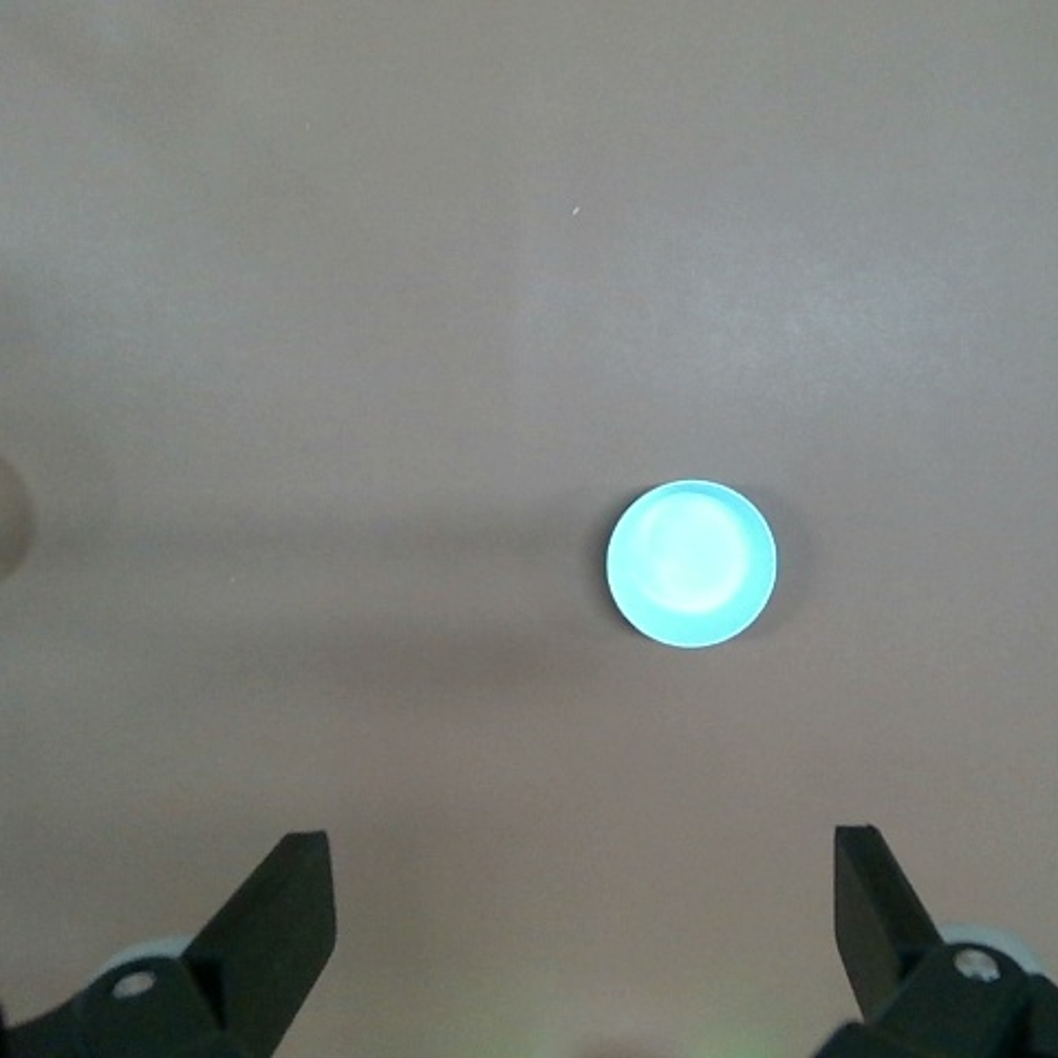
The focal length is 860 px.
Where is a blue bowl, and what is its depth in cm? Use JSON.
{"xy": [691, 563], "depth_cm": 63.1}
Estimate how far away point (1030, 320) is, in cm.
61.0
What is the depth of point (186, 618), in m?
0.648
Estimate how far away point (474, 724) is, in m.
0.659
